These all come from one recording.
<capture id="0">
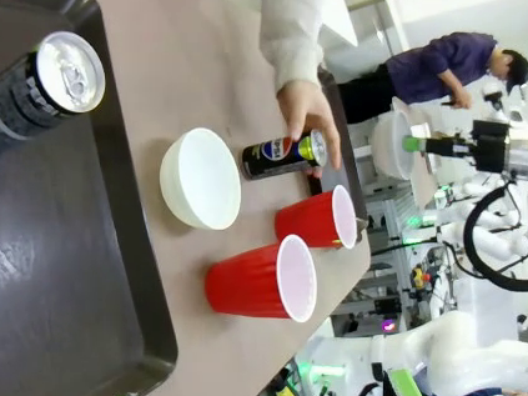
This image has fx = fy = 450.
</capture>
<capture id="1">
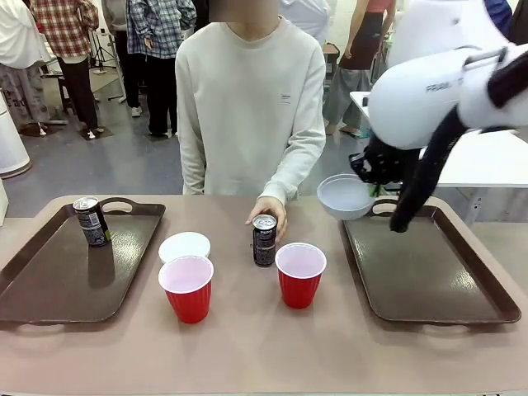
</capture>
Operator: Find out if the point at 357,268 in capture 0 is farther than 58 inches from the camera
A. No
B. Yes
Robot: A.
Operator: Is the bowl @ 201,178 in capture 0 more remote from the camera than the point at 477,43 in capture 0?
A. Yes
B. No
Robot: B.
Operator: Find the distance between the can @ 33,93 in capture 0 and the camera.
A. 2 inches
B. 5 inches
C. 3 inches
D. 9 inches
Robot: D.
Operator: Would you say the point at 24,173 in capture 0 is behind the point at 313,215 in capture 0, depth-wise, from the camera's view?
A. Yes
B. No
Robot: B.
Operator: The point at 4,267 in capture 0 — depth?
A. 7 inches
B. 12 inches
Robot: B.
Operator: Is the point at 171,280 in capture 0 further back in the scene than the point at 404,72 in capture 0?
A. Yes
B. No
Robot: B.
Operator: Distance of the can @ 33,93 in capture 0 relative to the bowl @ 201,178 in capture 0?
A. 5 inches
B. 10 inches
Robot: B.
